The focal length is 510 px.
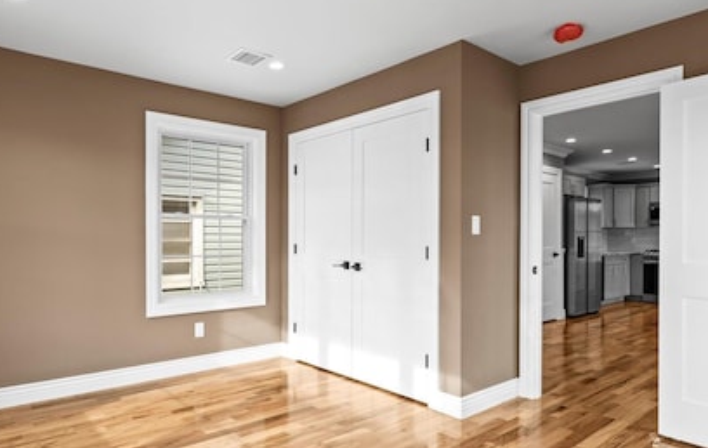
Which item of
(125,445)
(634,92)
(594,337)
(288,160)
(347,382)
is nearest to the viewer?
(125,445)

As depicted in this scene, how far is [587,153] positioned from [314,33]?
552 cm

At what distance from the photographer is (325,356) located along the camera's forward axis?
442 cm

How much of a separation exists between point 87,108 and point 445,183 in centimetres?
267

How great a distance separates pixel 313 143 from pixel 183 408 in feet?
8.04

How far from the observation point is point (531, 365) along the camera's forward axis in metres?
3.76

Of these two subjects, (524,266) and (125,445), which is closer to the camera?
(125,445)

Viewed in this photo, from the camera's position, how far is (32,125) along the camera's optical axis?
136 inches

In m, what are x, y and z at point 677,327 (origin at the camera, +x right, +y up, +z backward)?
(1.80, -0.58, -2.96)

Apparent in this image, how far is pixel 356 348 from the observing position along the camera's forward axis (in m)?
4.12

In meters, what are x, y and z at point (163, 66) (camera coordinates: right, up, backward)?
(-1.43, 1.17, -3.78)

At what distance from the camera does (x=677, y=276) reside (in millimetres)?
2971

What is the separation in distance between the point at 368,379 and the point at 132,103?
2.86 metres

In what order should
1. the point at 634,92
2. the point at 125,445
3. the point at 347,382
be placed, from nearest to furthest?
the point at 125,445, the point at 634,92, the point at 347,382

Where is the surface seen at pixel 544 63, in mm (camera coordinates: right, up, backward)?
(1328, 1128, -3750)

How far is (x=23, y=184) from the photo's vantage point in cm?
341

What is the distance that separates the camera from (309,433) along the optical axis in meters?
2.98

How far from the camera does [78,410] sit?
3253 mm

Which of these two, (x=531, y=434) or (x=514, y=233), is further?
(x=514, y=233)

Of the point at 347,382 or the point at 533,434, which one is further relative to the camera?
the point at 347,382

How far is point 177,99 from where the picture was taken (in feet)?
13.8

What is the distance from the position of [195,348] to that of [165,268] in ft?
2.40

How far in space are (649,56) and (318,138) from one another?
96.9 inches
